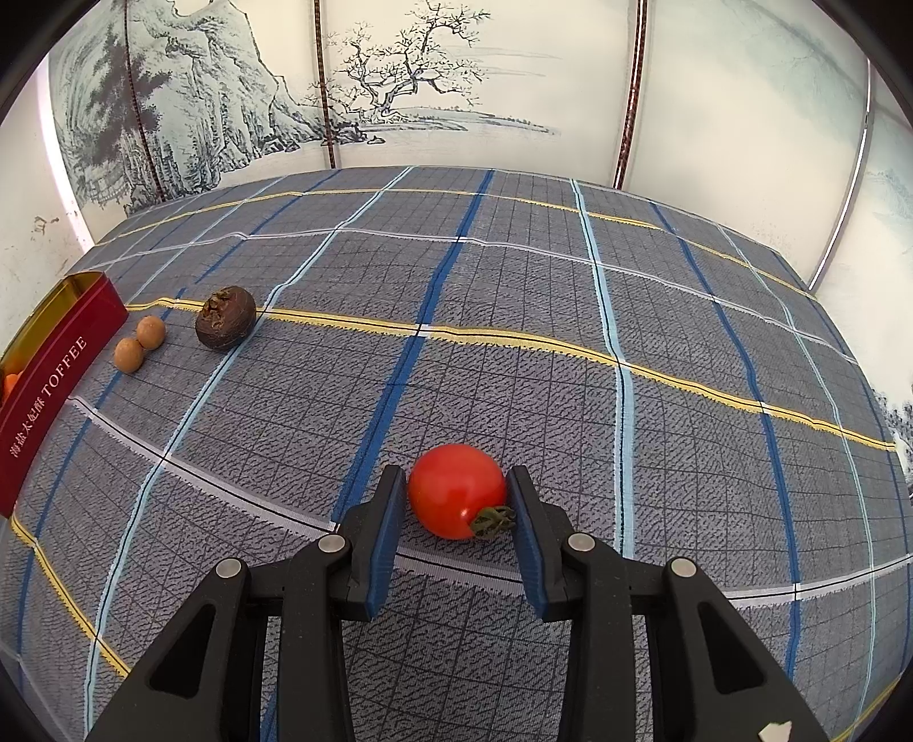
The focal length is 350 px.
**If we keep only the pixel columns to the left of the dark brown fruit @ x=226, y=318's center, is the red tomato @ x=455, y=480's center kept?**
no

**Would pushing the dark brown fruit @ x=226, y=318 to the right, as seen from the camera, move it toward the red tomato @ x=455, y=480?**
yes

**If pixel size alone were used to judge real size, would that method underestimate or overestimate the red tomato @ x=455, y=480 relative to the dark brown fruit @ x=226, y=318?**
overestimate

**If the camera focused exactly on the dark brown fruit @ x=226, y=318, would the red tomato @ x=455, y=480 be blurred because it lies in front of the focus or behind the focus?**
in front of the focus

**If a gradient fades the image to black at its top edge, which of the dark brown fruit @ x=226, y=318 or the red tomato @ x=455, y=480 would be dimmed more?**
the dark brown fruit

